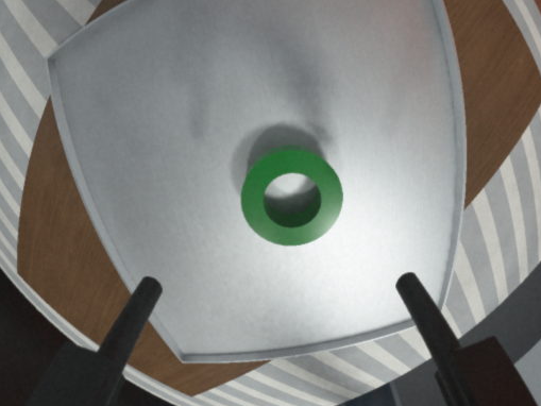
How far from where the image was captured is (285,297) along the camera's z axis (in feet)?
0.61

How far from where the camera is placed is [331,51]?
0.12 metres

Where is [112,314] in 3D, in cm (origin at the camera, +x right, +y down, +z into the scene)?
(-17.0, 11.9, 21.0)

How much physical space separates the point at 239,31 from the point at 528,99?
0.800 feet

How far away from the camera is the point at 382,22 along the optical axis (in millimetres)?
111

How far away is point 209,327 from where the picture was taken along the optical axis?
0.665 ft

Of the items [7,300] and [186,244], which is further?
[7,300]

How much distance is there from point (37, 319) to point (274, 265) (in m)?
0.51

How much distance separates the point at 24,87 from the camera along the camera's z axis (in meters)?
0.12

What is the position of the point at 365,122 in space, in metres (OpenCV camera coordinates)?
(0.056, -0.048, 0.135)

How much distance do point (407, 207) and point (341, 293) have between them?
84 millimetres

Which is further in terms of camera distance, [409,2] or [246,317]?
[246,317]

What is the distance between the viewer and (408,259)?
17.2 cm

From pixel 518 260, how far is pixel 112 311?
46.2 centimetres

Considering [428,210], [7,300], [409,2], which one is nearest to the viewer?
[409,2]

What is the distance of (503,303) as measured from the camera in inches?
45.95

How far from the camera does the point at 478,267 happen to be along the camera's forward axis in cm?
18.2
